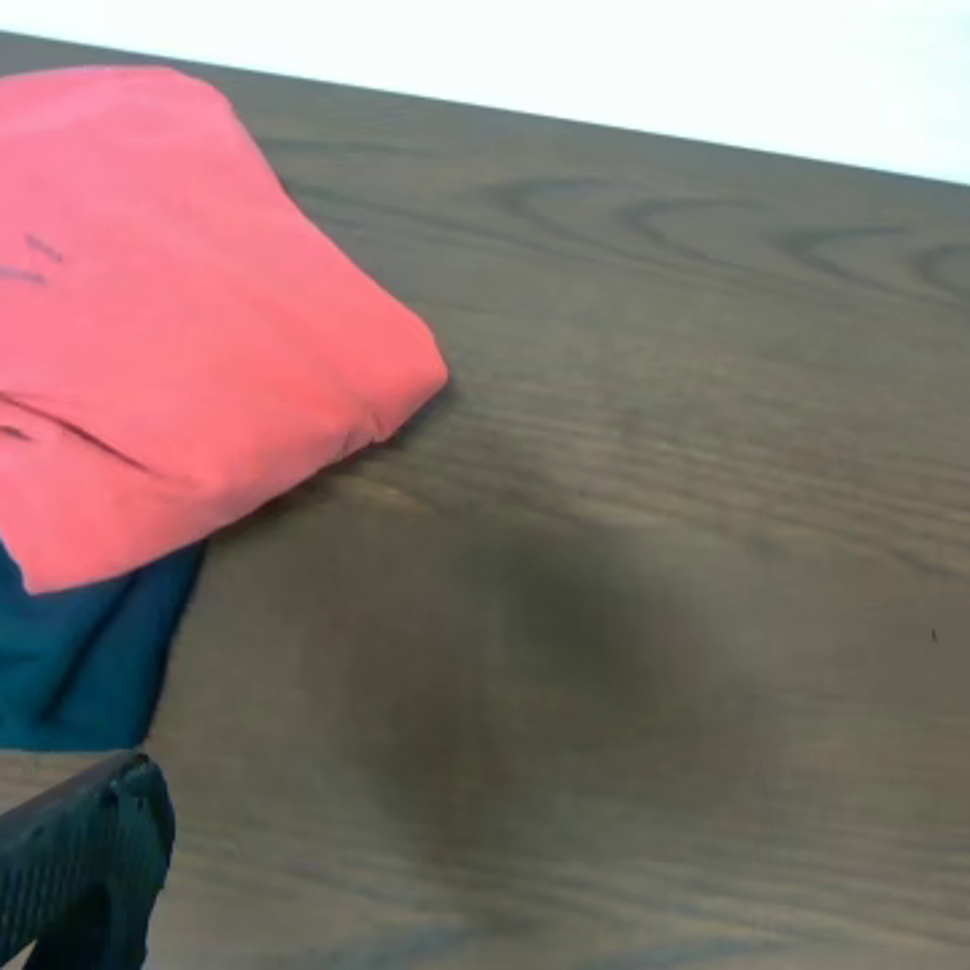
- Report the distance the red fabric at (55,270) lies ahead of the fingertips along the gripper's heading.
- 27.8 cm forward.
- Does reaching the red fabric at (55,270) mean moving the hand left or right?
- I'd say left.
